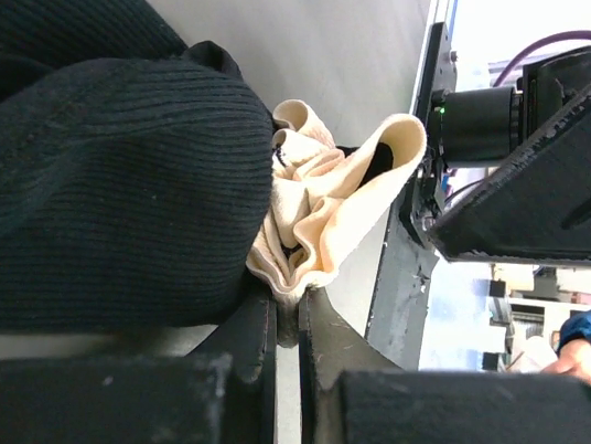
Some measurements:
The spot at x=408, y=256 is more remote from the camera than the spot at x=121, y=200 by 23.9cm.
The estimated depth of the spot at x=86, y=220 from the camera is 8.8cm.
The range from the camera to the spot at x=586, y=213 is 11.4cm.
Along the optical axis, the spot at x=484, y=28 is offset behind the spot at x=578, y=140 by 53.7cm.
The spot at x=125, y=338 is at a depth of 11.4cm.
